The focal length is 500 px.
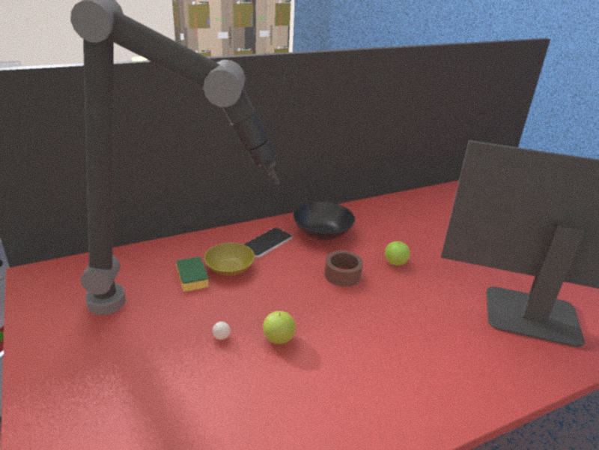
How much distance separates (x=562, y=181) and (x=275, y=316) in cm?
68.7

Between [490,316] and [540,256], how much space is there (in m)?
0.191

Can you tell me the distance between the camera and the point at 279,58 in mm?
1495

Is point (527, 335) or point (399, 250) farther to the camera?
point (399, 250)

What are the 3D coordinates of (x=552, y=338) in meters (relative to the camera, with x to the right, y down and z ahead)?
(0.601, 0.269, 1.182)

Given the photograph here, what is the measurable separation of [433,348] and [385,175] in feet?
2.961

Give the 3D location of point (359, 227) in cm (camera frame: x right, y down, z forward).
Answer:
(19.2, 0.8, 158.5)

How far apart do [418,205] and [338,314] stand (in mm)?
661

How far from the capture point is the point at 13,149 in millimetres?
1301

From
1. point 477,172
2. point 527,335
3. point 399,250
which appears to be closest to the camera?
point 477,172

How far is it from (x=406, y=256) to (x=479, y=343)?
316 millimetres

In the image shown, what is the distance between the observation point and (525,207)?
3.683 ft

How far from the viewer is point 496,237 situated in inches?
46.37

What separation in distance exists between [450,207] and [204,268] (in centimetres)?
89.8

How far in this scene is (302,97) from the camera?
1592 mm

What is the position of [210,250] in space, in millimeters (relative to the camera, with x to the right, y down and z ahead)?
(-246, 71, 1373)

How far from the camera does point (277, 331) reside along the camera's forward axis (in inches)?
43.09

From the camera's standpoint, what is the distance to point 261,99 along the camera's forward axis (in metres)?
1.535

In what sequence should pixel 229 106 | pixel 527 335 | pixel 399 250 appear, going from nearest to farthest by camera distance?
1. pixel 229 106
2. pixel 527 335
3. pixel 399 250

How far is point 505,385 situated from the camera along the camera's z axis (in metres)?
1.066

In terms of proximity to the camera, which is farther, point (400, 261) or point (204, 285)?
point (400, 261)

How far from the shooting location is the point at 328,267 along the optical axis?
1.322m

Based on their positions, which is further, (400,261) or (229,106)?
(400,261)
